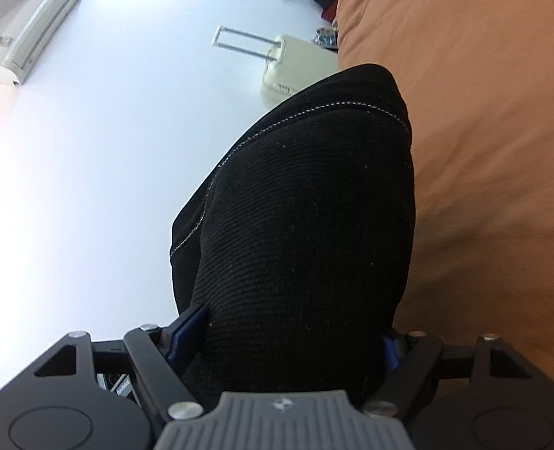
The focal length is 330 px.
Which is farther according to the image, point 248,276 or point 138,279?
point 138,279

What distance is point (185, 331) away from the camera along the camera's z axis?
0.346ft

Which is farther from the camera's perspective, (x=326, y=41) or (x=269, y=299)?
(x=326, y=41)

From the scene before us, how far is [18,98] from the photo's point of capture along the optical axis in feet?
4.461

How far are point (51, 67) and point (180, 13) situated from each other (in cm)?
83.1

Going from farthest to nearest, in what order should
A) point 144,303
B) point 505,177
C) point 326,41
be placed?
point 326,41
point 144,303
point 505,177

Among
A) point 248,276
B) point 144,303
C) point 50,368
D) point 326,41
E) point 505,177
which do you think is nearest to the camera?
point 50,368

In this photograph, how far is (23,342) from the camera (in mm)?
1134

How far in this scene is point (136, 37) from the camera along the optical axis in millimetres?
1583

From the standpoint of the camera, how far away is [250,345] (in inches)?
4.13

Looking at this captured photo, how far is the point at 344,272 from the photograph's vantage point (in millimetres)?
112

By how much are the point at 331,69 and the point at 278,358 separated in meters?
1.823

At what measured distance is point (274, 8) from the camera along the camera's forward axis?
1867 mm

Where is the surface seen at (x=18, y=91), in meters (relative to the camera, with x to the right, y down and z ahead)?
(-1.470, -0.785, 1.365)

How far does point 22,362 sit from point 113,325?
1.780 feet

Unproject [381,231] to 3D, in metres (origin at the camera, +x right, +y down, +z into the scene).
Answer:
(0.039, 0.002, 0.121)

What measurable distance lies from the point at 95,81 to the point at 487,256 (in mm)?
1870

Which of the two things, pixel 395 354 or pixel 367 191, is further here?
pixel 367 191

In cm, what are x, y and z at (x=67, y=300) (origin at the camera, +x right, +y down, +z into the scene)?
(-92.5, 32.0, 123.0)

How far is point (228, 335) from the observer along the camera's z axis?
0.362 ft

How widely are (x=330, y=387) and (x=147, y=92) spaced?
5.683ft

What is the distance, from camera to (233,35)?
164.4 cm

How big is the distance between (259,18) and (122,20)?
2.788ft
